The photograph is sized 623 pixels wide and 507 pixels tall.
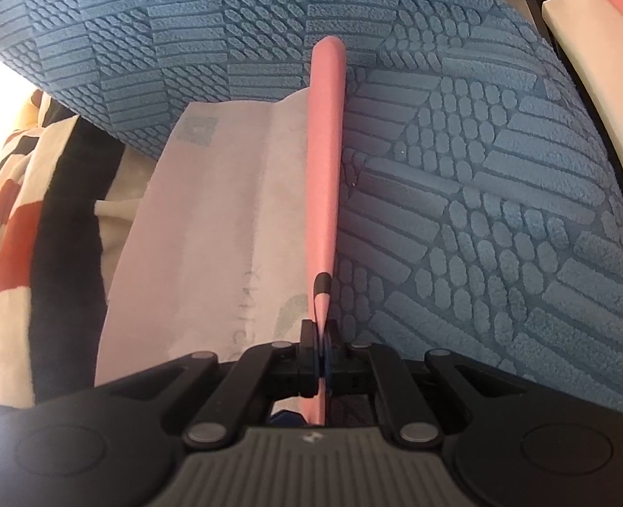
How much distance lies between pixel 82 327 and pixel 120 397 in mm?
287

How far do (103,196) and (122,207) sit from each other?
26 millimetres

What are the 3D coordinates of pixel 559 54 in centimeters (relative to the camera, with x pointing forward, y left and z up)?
(14.7, -14.1, 11.3)

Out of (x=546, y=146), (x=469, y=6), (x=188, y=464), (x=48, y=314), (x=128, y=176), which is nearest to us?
(x=188, y=464)

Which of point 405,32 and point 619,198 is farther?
point 405,32

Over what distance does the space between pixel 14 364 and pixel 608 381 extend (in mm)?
409

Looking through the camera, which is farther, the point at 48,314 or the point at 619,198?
the point at 48,314

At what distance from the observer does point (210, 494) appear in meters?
0.043

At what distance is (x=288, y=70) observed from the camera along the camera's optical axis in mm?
235

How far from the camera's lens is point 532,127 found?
0.455 ft

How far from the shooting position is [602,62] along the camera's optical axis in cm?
12.4

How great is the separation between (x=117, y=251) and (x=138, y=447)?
1.060 feet

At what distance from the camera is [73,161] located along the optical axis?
1.028 feet

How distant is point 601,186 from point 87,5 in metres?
0.330

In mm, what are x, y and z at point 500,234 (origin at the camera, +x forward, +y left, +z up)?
(138, -80, 8)

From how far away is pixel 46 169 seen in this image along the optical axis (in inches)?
12.04

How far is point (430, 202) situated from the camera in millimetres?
167

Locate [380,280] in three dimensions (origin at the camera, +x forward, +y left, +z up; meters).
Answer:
(0.174, -0.034, -0.013)

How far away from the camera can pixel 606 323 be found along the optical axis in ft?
0.321

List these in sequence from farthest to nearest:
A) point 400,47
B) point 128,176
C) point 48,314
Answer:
point 128,176 > point 48,314 > point 400,47

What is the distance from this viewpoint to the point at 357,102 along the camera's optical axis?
0.222 meters

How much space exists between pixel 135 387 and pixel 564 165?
171 mm
